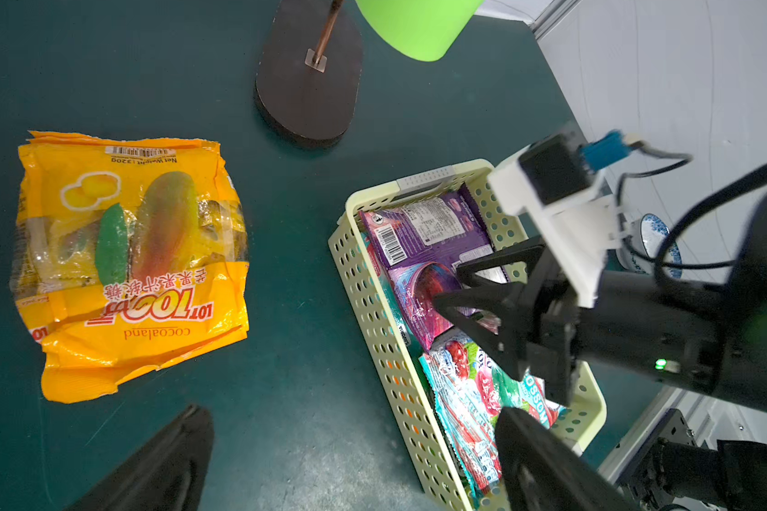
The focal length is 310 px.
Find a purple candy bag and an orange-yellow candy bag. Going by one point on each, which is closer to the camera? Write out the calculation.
Purple candy bag: at (424, 233), depth ≈ 30.5 cm
Orange-yellow candy bag: at (130, 260), depth ≈ 22.2 cm
Comparison: 22.2 < 30.5
Closer: orange-yellow candy bag
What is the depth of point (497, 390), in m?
0.29
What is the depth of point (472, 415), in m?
0.28
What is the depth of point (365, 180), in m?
0.38
